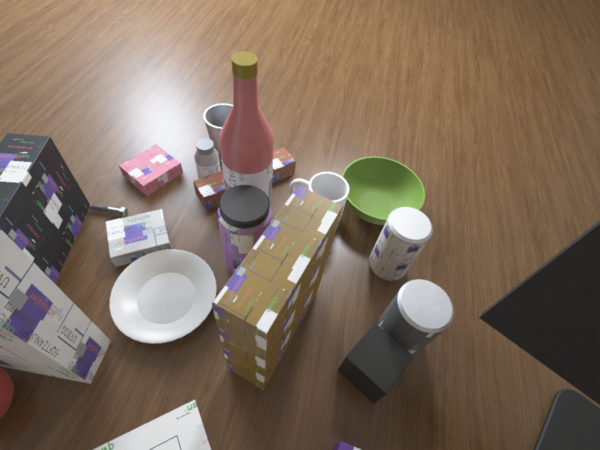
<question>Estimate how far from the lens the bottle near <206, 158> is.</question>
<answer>Somewhere near 64.1 centimetres.</answer>
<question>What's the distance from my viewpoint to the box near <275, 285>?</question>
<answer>Approximately 34.5 centimetres.</answer>
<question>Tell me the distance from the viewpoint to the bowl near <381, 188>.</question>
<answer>About 72.5 centimetres.</answer>
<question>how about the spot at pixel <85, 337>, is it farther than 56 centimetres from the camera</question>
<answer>No</answer>
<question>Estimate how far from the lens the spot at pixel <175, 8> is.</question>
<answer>Somewhere near 108.5 centimetres.</answer>
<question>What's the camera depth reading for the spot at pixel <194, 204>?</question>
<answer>Looks like 66.7 centimetres.</answer>
